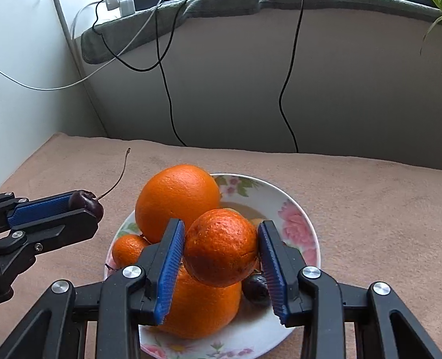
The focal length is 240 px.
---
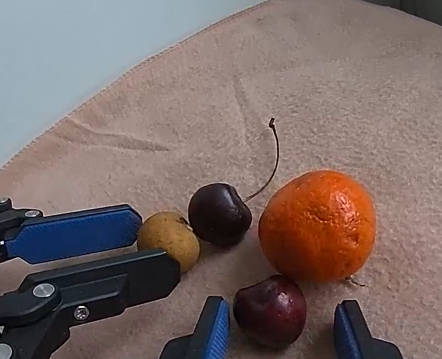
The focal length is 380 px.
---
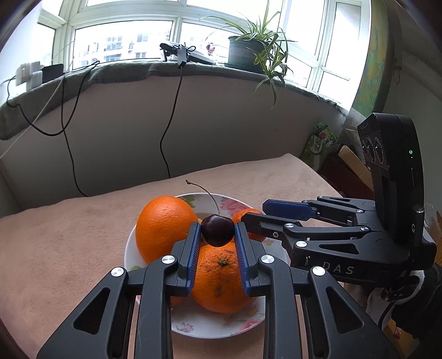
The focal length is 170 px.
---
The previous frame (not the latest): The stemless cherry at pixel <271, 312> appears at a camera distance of 0.110 meters.
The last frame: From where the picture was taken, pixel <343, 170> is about 0.637 meters away.
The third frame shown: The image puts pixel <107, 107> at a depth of 0.262 meters.
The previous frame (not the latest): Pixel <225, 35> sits 0.267 meters from the camera.
